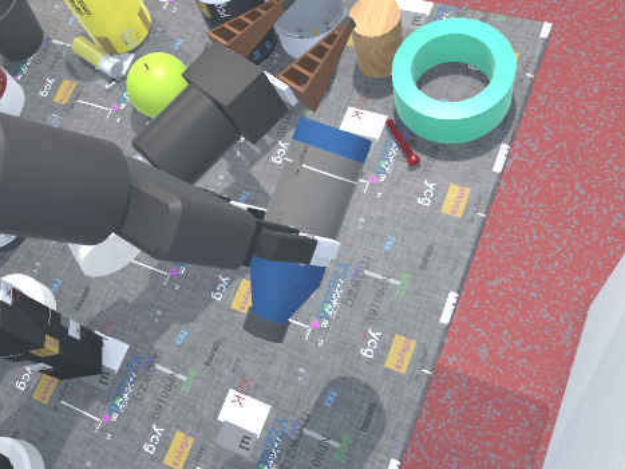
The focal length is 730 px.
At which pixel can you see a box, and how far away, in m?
[23, 331], 0.561 m

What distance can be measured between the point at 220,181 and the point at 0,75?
28.7 cm

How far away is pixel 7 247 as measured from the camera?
2.488ft

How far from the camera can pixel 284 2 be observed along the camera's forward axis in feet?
2.13

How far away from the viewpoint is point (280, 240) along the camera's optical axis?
0.39 metres

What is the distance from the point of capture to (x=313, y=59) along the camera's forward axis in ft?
1.94

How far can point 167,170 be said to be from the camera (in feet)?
1.91

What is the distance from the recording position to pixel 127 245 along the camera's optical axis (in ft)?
1.95

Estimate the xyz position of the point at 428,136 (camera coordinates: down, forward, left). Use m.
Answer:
(-0.096, 0.725, -0.112)

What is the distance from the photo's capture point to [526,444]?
1.45 m

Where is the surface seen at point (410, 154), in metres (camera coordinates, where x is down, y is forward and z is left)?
(-0.077, 0.720, -0.093)

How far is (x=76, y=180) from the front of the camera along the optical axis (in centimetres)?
31.7

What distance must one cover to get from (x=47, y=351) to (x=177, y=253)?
1.079 ft
